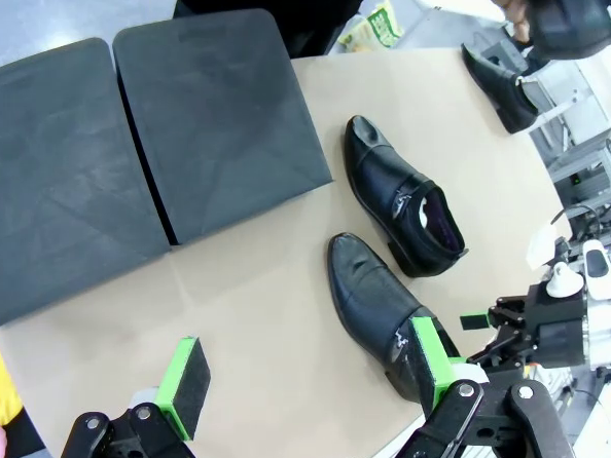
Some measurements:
Operator: What is the distance between the camera and the spot at (205, 445) in centimeters?
Robot: Roughly 37.4 cm.
Operator: Which sits further from the lens, the spot at (333, 76) or the spot at (498, 354)?
Robot: The spot at (333, 76).
Operator: What distance is the spot at (127, 454) from the camera at in centimeters?
Robot: Roughly 8.5 cm.
Operator: camera distance: the black stand seen at (123, 154) less than the spot at (493, 89)?
Robot: Yes.
Operator: How much distance lies between the spot at (127, 454) and the black stand seen at (123, 154), point to point in centimeters?
Robot: Roughly 32.1 cm.
